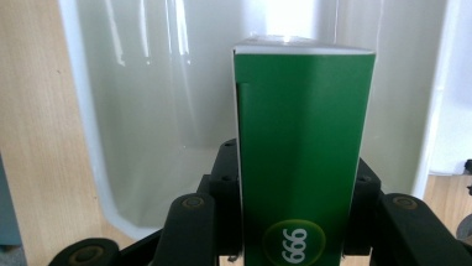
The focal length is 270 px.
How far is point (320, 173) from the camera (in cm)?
7.0
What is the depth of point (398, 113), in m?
0.171
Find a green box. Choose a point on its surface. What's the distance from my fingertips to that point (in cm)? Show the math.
Where the fingertips would meet: at (282, 166), depth ≈ 11.2 cm
Green box: at (303, 79), depth ≈ 6.2 cm
Forward = object depth - fingertip depth = 6.2 - 11.2 = -5.0 cm
Right of the fingertips ≈ 0.1 cm
Down from the fingertips ≈ -2.4 cm
Total distance = √(forward² + right² + down²) = √((-5.0)² + 0.1² + (-2.4)²) = 5.5 cm
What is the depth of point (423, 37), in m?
0.148
